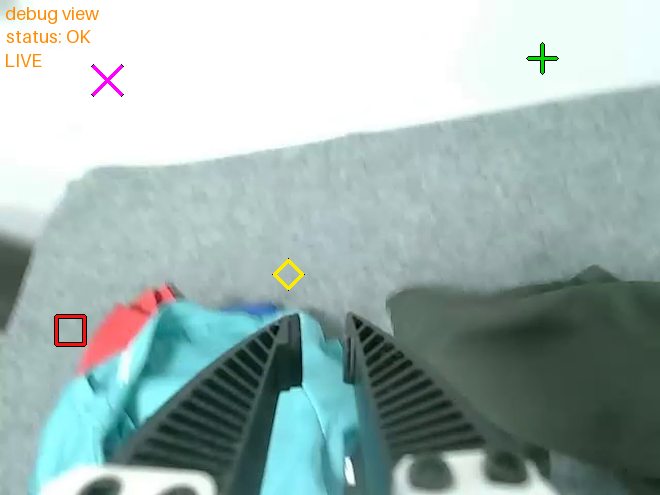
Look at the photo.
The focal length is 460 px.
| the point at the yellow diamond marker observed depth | 445 mm. |
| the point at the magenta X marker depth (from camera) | 492 mm. |
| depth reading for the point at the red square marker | 480 mm. |
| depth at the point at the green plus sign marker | 436 mm. |
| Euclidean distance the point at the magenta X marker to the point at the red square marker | 263 mm. |
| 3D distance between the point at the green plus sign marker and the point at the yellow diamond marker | 313 mm. |
